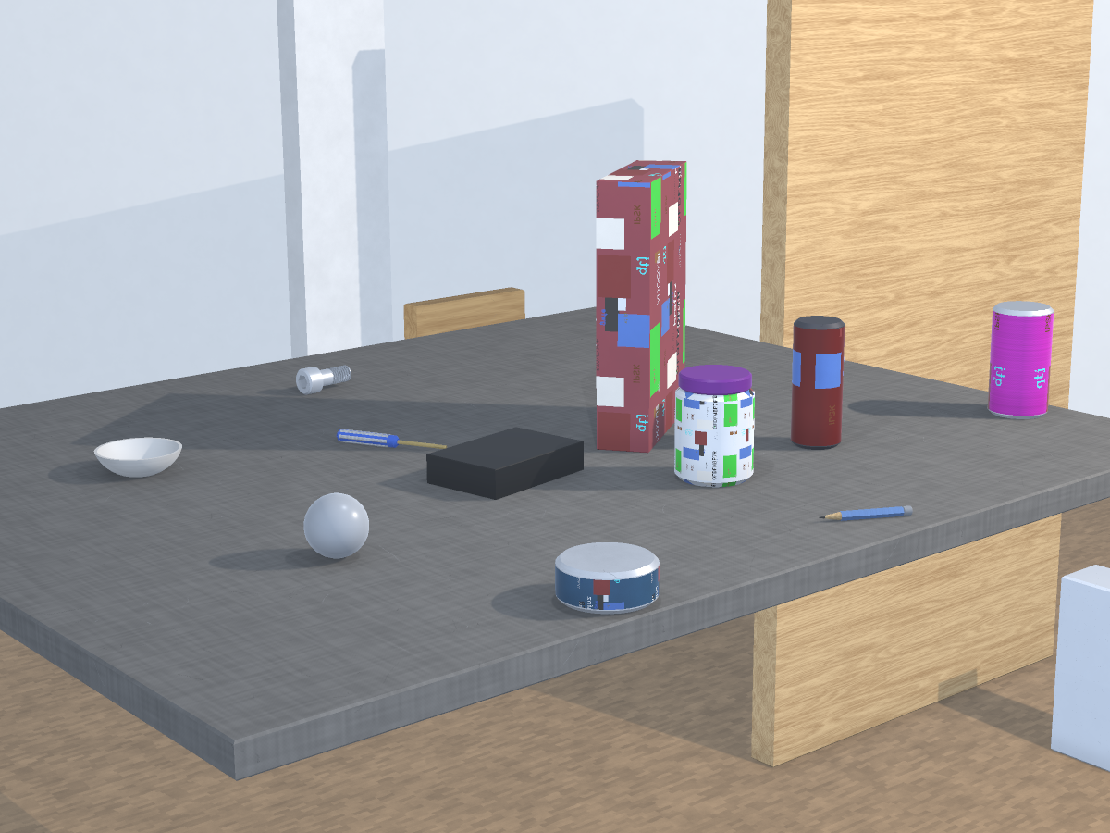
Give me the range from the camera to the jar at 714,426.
1.84m

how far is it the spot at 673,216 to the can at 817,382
0.24m

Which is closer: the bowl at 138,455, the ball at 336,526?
the ball

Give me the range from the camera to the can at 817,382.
1.97m

